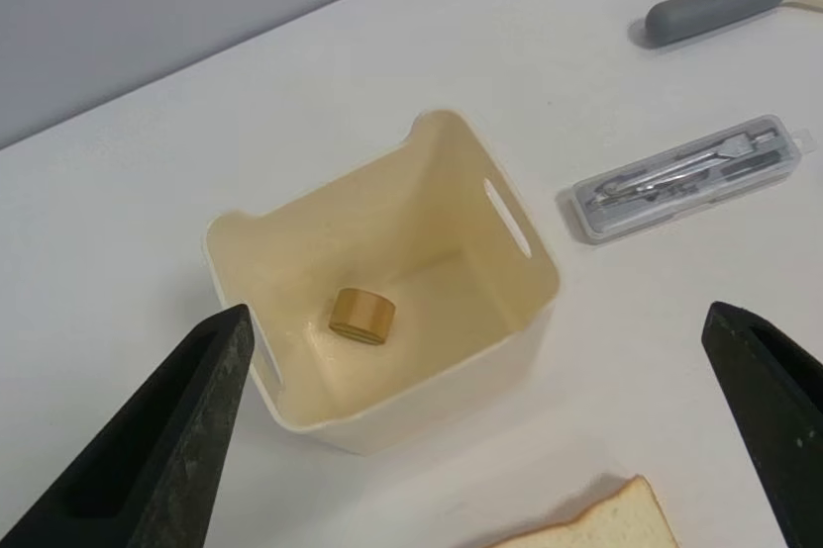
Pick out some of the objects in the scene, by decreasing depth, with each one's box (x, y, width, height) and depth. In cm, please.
1. clear plastic compass case: [570, 116, 231, 127]; 35.6 cm
2. brown tape roll: [329, 288, 66, 57]; 34.2 cm
3. beige plastic bin: [206, 111, 354, 343]; 34.0 cm

